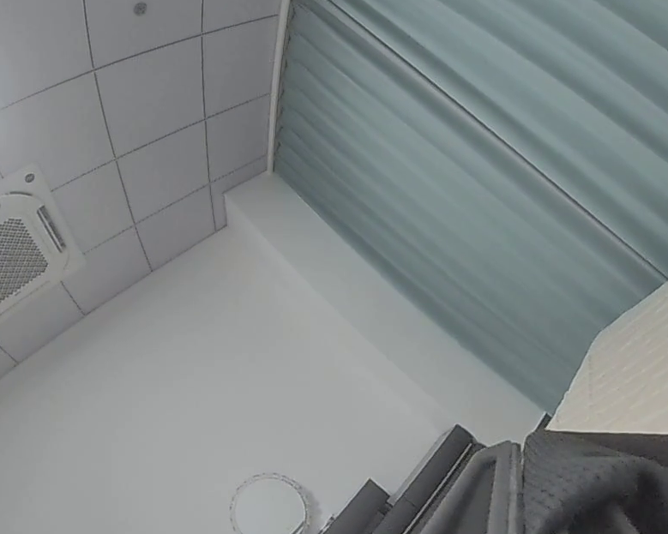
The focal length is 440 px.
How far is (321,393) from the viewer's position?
324.1 centimetres

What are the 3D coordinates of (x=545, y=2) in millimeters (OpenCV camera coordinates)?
(722, -998, 1342)

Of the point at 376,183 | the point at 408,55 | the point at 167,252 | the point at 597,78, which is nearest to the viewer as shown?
the point at 597,78

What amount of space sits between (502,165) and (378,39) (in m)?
0.915

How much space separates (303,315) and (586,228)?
7.502 feet

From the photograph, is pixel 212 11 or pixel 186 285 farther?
pixel 186 285

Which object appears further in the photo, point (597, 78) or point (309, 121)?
point (309, 121)

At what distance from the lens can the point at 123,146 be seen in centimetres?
257.0

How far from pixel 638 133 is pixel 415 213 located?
1471 millimetres

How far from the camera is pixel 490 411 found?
9.447 feet

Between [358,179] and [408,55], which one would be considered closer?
[408,55]

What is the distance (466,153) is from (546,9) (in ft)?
2.714

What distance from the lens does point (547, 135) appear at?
1647 millimetres

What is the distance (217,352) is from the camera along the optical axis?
3.356 metres

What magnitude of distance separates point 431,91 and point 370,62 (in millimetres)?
431

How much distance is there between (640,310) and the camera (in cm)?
133.8

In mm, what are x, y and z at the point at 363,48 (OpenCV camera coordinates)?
(97, -1141, 2228)

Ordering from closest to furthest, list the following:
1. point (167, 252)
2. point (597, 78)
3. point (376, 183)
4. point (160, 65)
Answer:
1. point (597, 78)
2. point (160, 65)
3. point (376, 183)
4. point (167, 252)

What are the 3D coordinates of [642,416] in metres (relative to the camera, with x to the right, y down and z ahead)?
(0.659, 0.364, 0.811)

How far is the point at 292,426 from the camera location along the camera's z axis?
312.5 centimetres

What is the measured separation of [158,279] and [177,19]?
2.003 meters

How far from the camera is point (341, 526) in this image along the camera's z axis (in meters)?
2.499

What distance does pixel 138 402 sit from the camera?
3.144 metres
